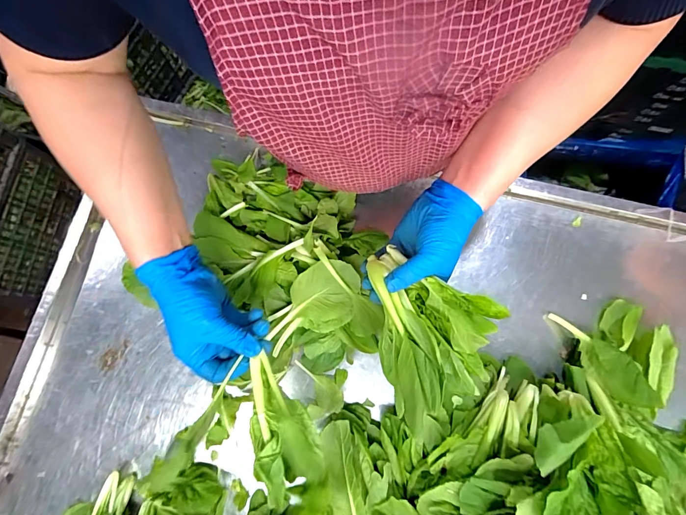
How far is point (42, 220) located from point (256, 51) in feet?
3.87

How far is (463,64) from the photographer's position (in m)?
0.24

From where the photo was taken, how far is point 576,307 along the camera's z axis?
512mm

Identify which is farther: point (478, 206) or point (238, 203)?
point (238, 203)

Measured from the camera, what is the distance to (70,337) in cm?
50.6

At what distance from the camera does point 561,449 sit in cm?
32.1

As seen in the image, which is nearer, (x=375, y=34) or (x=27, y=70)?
(x=375, y=34)

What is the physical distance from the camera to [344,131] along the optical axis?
31.5 centimetres

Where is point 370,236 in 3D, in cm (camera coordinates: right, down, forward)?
(3.9, -3.1, 51.5)

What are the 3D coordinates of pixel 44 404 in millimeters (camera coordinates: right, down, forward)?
(-409, 201, 489)

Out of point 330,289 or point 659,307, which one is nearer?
point 330,289

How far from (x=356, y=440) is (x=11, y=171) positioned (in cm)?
113.0

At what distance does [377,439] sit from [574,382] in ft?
0.86

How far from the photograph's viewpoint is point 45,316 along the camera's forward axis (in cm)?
49.3

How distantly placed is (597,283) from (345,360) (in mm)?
385

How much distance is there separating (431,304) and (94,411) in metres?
0.47

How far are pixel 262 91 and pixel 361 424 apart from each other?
16.10 inches

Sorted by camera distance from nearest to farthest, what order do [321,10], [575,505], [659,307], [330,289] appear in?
[321,10], [575,505], [330,289], [659,307]

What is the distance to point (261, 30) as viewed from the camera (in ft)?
0.73

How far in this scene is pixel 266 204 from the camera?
530 millimetres

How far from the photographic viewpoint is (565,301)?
51.4 cm

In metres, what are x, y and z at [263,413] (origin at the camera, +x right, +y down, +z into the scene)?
(-0.078, 0.153, 0.351)

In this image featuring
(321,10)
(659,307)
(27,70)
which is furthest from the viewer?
(659,307)
